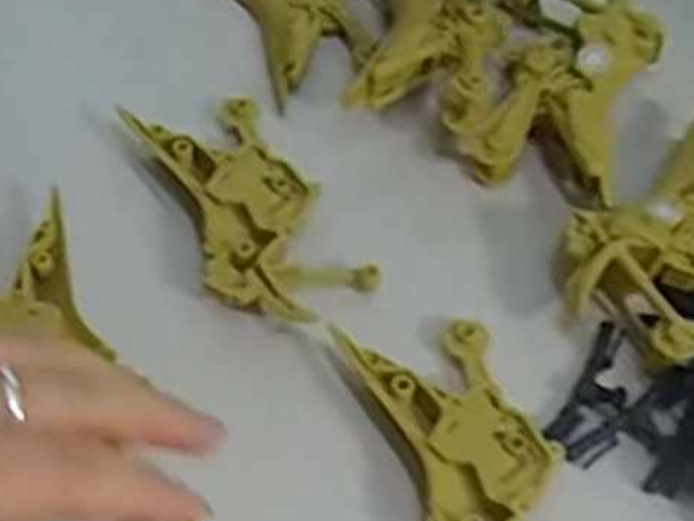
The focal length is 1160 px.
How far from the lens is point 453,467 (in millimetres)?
329

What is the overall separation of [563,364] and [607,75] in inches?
4.47

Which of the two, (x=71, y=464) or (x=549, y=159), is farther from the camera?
(x=549, y=159)

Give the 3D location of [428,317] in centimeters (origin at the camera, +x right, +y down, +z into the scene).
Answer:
(2.6, 1.8, 37.1)

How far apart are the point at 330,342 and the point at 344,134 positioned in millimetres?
88

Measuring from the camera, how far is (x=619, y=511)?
33.4cm

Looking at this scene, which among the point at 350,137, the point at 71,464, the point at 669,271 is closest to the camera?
the point at 71,464

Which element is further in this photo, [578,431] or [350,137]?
[350,137]

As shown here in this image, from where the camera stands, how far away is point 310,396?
350 mm

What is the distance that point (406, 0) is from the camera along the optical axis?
0.434 metres

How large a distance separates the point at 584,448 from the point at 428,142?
0.128 m

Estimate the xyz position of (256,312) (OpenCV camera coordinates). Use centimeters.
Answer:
(-2.9, 1.6, 36.6)

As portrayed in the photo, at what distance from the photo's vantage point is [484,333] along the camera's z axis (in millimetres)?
362

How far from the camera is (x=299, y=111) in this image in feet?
1.380

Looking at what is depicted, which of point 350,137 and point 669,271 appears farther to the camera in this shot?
point 350,137

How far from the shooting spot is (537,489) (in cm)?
32.5

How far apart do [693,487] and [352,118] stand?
0.169 metres

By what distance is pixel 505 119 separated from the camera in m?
0.402

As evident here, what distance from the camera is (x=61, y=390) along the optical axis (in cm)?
25.4

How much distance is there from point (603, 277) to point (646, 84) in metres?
0.101

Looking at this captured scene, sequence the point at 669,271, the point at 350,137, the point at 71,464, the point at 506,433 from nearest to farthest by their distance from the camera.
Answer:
the point at 71,464 → the point at 506,433 → the point at 669,271 → the point at 350,137

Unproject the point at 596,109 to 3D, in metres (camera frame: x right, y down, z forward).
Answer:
(0.085, -0.051, 0.406)

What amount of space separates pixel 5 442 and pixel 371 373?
0.134m
